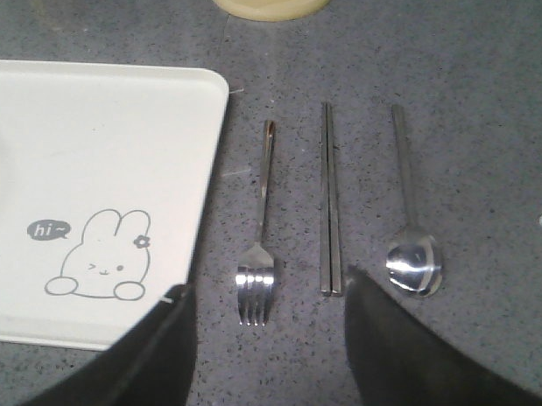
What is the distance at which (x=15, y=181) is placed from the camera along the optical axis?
0.343 m

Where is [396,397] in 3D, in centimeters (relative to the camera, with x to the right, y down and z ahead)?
(2.3, 3.5, 8.0)

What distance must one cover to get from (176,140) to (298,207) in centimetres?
12.5

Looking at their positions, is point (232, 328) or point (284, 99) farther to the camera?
point (284, 99)

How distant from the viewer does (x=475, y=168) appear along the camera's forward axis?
345 mm

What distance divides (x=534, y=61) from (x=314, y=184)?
0.268 m

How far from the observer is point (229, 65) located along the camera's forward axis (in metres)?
0.433

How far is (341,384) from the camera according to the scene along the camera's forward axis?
9.92 inches

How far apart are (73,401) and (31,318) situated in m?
0.249

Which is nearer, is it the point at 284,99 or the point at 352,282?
the point at 352,282

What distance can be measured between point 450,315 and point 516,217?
0.321 ft

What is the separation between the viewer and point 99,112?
1.281 ft

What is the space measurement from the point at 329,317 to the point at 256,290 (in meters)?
0.051

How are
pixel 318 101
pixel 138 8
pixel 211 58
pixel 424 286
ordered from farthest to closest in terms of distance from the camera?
1. pixel 138 8
2. pixel 211 58
3. pixel 318 101
4. pixel 424 286

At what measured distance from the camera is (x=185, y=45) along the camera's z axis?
454 millimetres

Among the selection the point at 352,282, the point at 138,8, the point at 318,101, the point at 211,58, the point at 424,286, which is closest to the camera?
the point at 352,282

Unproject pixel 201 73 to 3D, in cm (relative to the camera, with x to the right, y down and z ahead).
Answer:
(-6.5, -12.2, 40.6)

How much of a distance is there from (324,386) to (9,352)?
0.193 meters

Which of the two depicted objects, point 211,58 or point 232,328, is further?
point 211,58

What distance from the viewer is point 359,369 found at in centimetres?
10.4

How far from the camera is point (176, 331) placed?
0.093 metres

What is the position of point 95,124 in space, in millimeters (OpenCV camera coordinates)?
(-155, -70, 381)

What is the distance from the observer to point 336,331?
27.0 centimetres
